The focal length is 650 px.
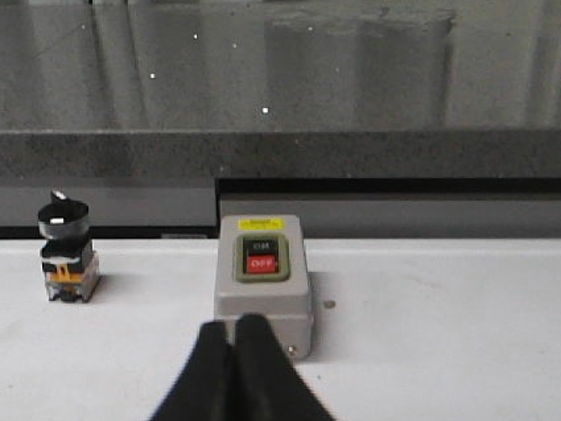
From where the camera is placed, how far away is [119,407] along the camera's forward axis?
0.367m

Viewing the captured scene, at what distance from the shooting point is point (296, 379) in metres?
0.091

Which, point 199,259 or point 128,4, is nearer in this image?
point 199,259

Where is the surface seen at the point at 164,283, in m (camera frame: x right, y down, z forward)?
(-0.086, 0.054, 0.479)

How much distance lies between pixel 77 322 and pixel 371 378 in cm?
19.7

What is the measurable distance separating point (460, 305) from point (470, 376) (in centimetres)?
7.3

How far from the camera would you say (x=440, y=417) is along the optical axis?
365 millimetres

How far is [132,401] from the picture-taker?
0.372m

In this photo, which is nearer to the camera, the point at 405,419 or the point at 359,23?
the point at 405,419

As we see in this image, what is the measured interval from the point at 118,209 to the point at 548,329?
32.9cm

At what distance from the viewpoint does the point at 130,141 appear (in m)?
0.490

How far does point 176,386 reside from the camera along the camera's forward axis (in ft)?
0.291

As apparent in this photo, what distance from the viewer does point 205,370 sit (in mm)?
92

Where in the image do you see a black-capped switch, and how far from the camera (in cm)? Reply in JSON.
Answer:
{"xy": [64, 265], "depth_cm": 43.9}

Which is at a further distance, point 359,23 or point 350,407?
point 359,23

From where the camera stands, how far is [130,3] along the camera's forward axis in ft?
3.487

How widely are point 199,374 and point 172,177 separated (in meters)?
0.425

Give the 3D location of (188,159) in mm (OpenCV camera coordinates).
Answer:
(-72, -40, 498)
